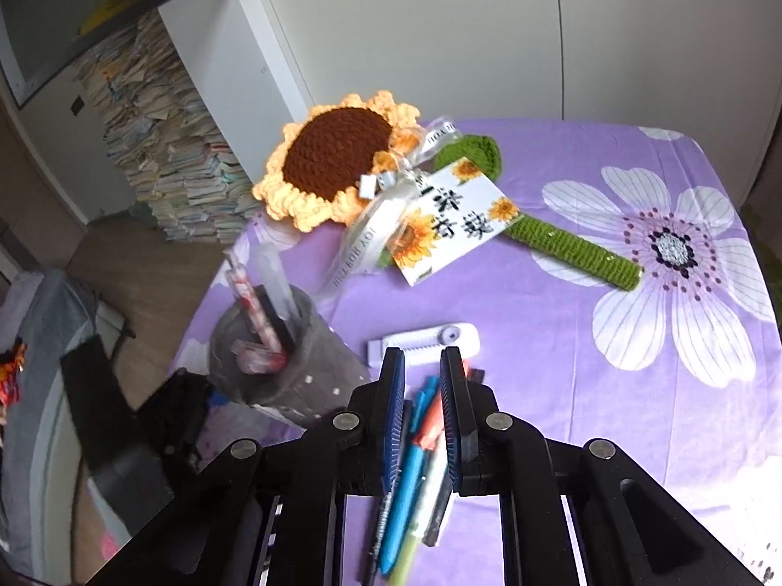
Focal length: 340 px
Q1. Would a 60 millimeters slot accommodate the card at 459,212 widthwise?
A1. No.

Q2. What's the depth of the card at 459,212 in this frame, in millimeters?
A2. 283 millimeters.

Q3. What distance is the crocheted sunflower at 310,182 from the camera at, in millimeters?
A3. 326 millimeters.

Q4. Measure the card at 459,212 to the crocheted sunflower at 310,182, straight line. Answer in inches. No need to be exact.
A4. 6 inches.

